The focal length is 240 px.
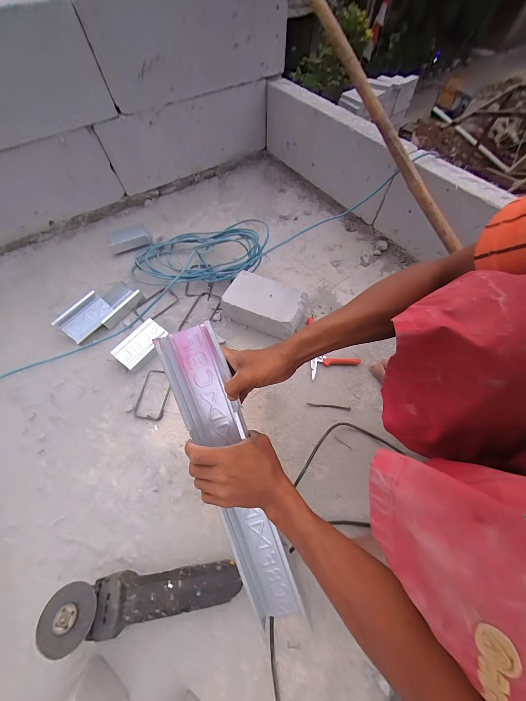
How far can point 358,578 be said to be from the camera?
235mm

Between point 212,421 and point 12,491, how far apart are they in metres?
0.473

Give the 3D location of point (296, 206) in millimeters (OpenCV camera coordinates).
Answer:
(123, -532, 882)

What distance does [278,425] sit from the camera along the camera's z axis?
0.536 metres

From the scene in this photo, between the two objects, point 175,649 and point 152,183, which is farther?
point 152,183

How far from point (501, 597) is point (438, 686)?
15.0 cm

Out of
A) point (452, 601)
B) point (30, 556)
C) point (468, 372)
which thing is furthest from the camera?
point (30, 556)

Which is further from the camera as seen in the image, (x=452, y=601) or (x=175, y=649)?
(x=175, y=649)

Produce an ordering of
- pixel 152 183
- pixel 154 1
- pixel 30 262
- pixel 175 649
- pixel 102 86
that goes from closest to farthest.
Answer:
pixel 175 649
pixel 154 1
pixel 102 86
pixel 30 262
pixel 152 183

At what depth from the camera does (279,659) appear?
0.378 metres

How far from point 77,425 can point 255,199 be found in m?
0.905

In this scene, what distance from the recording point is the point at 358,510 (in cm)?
45.9

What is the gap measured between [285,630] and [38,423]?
639 mm

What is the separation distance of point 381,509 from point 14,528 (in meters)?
0.662

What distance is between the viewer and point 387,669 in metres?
0.199

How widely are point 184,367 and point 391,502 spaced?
0.950ft

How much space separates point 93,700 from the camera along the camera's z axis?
0.330 meters

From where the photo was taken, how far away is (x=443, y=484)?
0.143 m

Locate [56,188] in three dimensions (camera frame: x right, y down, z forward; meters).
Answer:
(-0.627, -0.491, 0.726)

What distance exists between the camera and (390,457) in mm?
166

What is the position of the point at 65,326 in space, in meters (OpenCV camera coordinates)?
(-0.502, -0.062, 0.608)

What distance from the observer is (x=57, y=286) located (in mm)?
713

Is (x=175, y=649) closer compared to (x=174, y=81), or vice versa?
(x=175, y=649)
